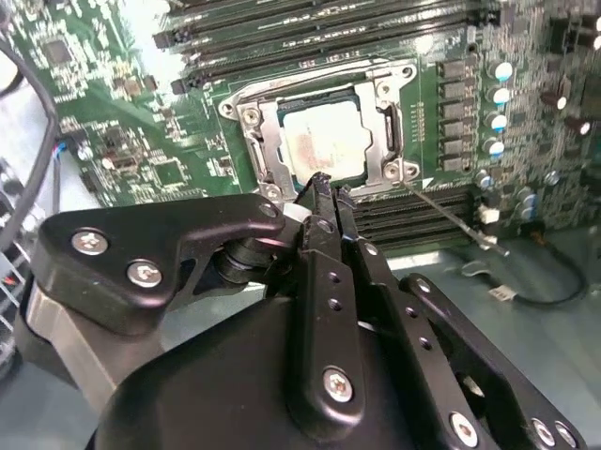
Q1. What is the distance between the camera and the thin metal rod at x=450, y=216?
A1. About 22.9 centimetres.

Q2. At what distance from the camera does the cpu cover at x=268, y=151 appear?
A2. Somewhere near 20.3 centimetres.

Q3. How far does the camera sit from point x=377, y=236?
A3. I'd estimate 24.0 centimetres.

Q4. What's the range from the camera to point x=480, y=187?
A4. Its depth is about 21.4 centimetres.

